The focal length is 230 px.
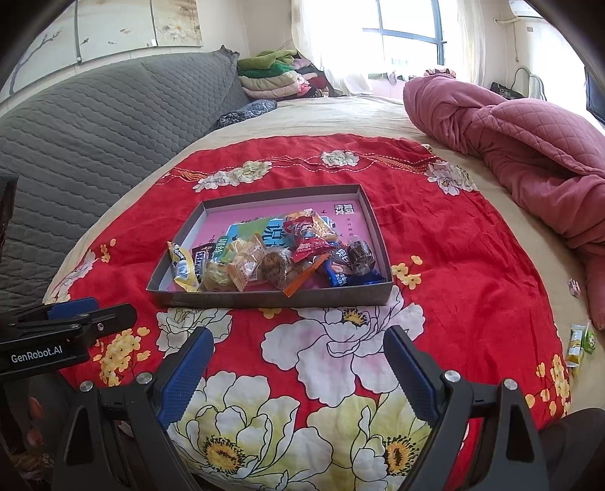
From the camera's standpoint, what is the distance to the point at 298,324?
23.7 centimetres

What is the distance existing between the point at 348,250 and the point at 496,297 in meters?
0.207

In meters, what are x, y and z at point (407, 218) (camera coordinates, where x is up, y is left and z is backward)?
(0.070, -0.164, -0.324)

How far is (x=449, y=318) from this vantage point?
0.201m

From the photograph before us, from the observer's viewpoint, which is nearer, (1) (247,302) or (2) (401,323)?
(2) (401,323)

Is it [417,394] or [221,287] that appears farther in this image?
[221,287]

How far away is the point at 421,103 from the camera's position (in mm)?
553

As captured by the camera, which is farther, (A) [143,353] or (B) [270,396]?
(A) [143,353]

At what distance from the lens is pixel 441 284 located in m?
0.243

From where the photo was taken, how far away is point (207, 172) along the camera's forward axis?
0.579m

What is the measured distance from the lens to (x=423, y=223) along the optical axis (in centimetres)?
32.0

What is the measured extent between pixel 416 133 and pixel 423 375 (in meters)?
0.919

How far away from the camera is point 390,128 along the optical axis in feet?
2.405

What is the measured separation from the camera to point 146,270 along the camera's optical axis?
334 millimetres

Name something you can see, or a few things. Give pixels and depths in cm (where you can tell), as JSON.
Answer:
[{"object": "red flowered cloth", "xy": [454, 264], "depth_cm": 27.1}, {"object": "red packet", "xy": [306, 238]}, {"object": "yellow packet", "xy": [182, 264], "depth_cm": 26.2}, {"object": "grey quilted headboard", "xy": [95, 132]}, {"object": "crumpled pink quilt", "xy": [529, 144]}, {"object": "shallow grey box", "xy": [265, 298], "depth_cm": 24.1}]

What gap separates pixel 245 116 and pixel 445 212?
1221 millimetres

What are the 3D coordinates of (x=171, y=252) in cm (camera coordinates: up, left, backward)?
(1.7, 18.1, -29.1)

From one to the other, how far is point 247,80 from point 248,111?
2.133ft
